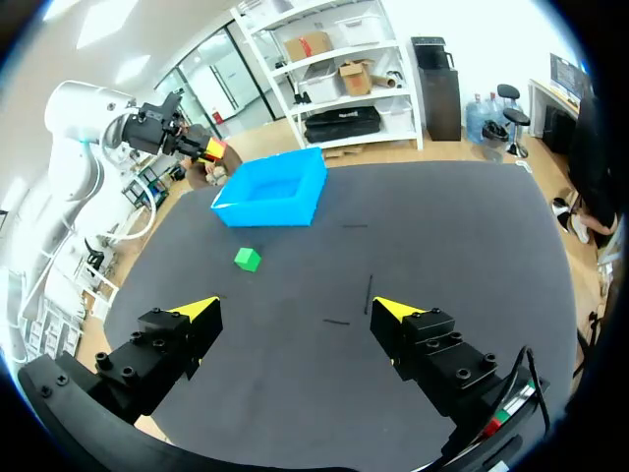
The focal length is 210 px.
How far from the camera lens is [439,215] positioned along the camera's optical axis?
0.950 ft

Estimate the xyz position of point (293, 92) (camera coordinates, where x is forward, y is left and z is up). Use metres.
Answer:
(2.786, 0.153, 2.149)

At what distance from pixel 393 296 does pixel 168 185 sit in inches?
172.15

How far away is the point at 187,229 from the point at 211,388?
0.471 m

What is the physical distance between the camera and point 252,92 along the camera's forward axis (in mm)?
3106

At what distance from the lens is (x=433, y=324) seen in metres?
0.063

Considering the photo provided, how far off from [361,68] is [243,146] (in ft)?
7.985

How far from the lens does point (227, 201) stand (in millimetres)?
469

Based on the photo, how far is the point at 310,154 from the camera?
43.8 centimetres

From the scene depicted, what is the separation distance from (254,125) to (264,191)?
3.745 m

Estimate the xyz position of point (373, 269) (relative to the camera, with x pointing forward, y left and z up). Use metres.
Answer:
(0.282, -0.101, -0.059)

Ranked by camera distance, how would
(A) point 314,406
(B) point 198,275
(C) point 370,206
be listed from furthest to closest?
(B) point 198,275 → (C) point 370,206 → (A) point 314,406

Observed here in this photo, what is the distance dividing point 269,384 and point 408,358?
0.238m

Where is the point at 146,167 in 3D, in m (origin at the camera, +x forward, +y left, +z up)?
(3.057, 3.006, 1.181)

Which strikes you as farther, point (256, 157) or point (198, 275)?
point (256, 157)

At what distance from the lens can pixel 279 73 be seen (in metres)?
1.349

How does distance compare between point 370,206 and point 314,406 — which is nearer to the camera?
point 314,406

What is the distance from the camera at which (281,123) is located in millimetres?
3195

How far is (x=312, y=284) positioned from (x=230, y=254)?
0.675 ft

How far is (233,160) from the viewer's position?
6.360 ft

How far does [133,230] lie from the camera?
230.1 centimetres

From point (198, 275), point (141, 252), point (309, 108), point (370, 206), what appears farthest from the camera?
point (309, 108)

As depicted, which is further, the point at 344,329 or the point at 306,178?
the point at 306,178
